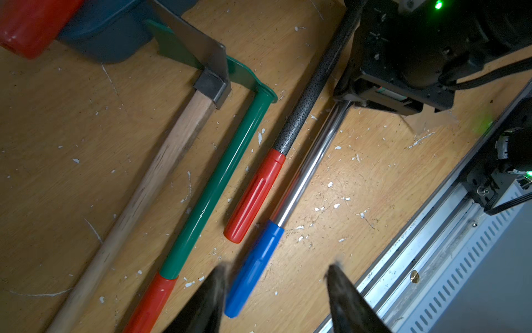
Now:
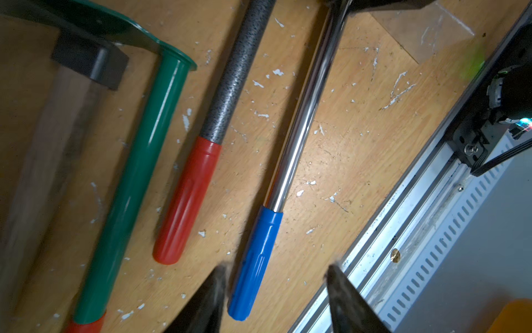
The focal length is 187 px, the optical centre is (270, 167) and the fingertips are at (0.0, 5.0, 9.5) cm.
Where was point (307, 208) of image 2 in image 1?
[341, 219]
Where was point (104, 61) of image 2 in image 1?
[222, 90]
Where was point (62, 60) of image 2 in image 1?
[198, 88]
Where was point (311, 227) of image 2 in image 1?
[343, 237]
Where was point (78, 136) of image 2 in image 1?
[193, 137]
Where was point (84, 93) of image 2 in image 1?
[206, 109]
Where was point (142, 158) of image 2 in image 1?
[231, 158]
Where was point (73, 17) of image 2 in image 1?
[213, 62]
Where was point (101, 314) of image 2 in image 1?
[178, 274]
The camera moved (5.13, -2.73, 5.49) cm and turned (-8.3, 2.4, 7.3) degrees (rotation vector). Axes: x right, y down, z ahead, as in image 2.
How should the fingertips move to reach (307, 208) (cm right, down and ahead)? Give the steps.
In image 1: (341, 219)
Lens distortion: small
With the camera's turn undone = (341, 219) rotated by (8.3, -2.4, -7.3) degrees = (335, 182)
Shift in x = 335 − 307 = 28 px
Pixels from centre = 335 − 270 = 65 px
Depth = (focal length × move right − pixels from centre × move ahead) / shift = (187 × 5.13 − 65 × 5.49) / 28 = (959.31 − 356.85) / 28 = 602.46 / 28 = 21.5 cm
Right of the camera ≈ 4.3 cm
Down from the camera ≈ 4.4 cm
From the fingertips = (right, down, depth) − fingertips = (4.3, 4.4, 21.5) − (0.0, 5.0, 9.5) = (4.3, -0.6, 12.0) cm
Would the fingertips close on that exact spot? no
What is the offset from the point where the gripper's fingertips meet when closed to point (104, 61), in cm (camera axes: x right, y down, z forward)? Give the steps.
In image 1: (222, 90)
Lens distortion: small
With the camera's turn undone = (222, 90) rotated by (8.3, -2.4, -7.3) degrees = (198, 63)
Shift in x = 198 − 104 = 94 px
Pixels from centre = 198 − 270 = -72 px
Depth = (focal length × move right − pixels from centre × move ahead) / shift = (187 × 5.13 − (-72) × 5.49) / 94 = (959.31 − (-395.28)) / 94 = 1354.59 / 94 = 14.4 cm
Right of the camera ≈ -12.9 cm
Down from the camera ≈ -7.7 cm
From the fingertips = (right, down, depth) − fingertips = (-12.9, -7.7, 14.4) − (0.0, 5.0, 9.5) = (-12.9, -12.7, 4.9) cm
Would the fingertips close on that exact spot? no
